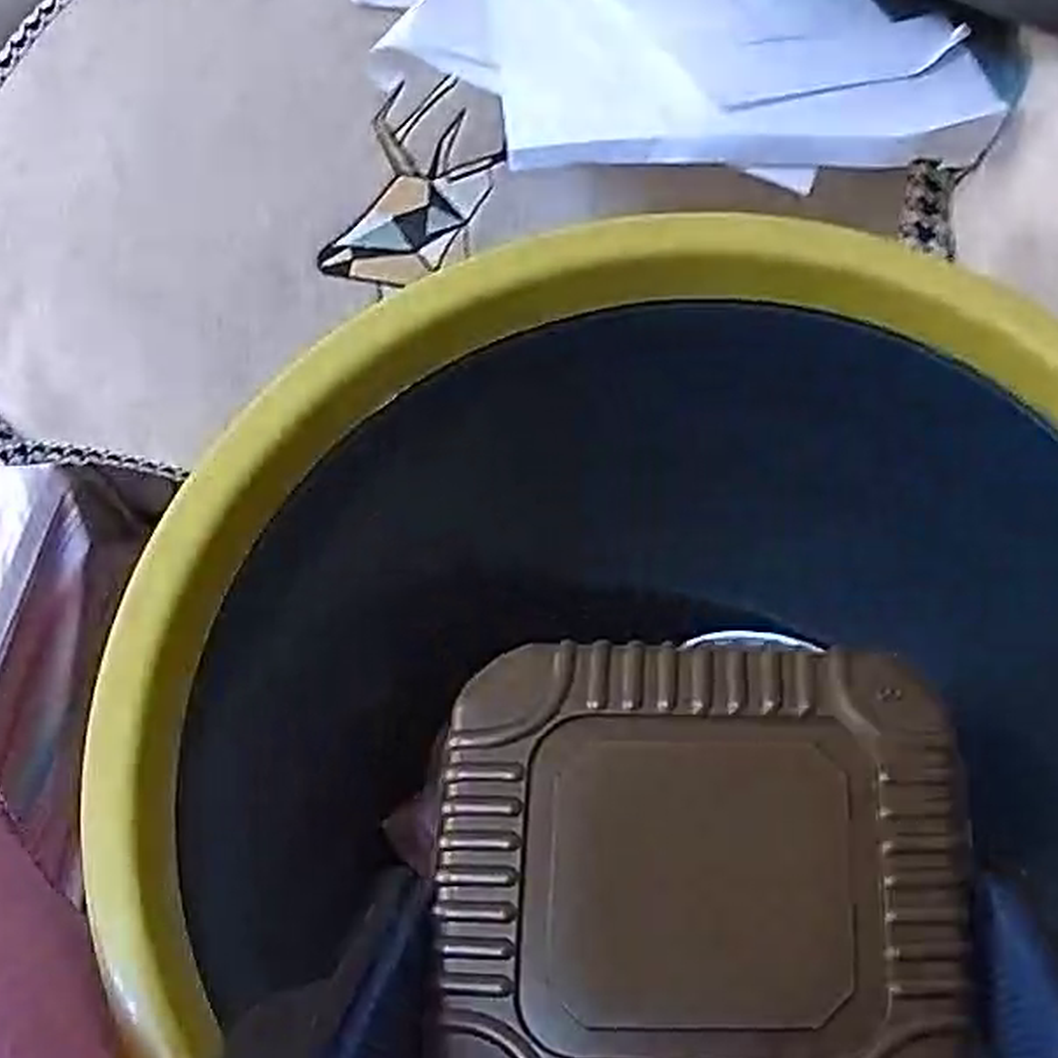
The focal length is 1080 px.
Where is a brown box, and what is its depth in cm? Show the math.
Location: (705, 909)
Edges: (437, 918), (967, 929)
Span in the image = √((967 - 437)² + (929 - 918)²) = 530 px
Real span ≈ 5.5 cm
Distance from the camera = focal length · real span / span in the image = 1080 · 5.5 / 530 = 11.2 cm
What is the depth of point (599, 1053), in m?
0.101
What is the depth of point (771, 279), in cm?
22.0
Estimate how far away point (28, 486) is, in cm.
69.4
